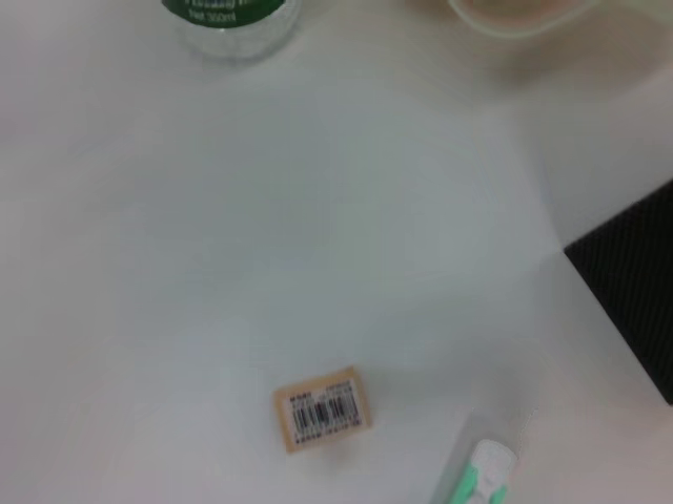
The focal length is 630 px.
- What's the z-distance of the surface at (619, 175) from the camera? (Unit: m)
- 0.259 metres
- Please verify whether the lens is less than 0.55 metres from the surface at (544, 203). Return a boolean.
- true
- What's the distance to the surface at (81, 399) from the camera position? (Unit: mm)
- 232 millimetres
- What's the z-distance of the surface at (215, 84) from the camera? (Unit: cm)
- 26.2 centimetres
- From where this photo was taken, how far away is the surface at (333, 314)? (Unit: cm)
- 24.2 centimetres
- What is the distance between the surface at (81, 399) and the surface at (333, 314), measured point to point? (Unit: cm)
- 9.6 centimetres
